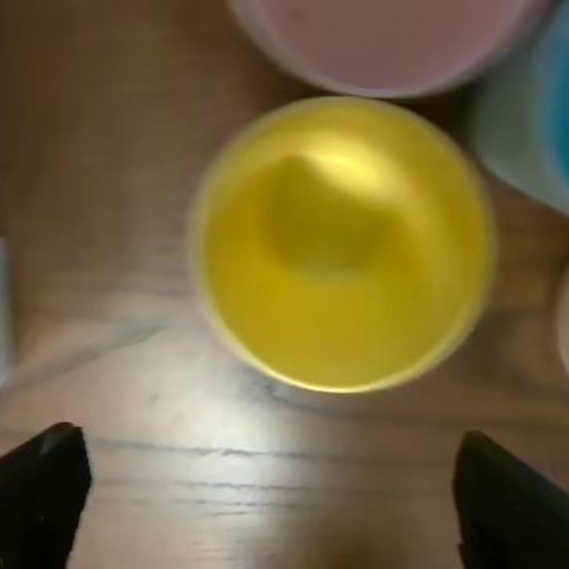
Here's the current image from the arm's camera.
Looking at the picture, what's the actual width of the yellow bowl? A grasp on the yellow bowl requires a jaw opening of about 0.076 meters.
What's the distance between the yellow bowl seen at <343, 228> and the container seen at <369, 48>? The distance separating the yellow bowl seen at <343, 228> and the container seen at <369, 48> is roughly 0.095 meters.
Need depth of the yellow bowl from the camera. The distance from the camera to the yellow bowl comes out to 0.210 meters.
